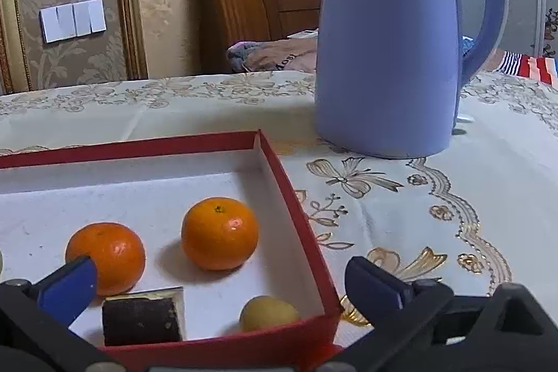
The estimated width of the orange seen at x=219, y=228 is 4 cm.
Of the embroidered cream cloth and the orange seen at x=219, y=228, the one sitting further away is the embroidered cream cloth.
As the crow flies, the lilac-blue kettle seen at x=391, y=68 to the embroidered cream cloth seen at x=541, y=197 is 18 cm.
